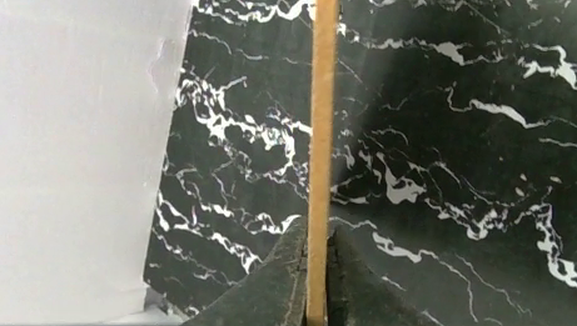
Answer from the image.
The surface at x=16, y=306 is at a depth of 63.9 cm.
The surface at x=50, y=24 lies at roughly 57.7 cm from the camera.
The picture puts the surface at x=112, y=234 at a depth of 70.1 cm.
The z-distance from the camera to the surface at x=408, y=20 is 46.5 cm.
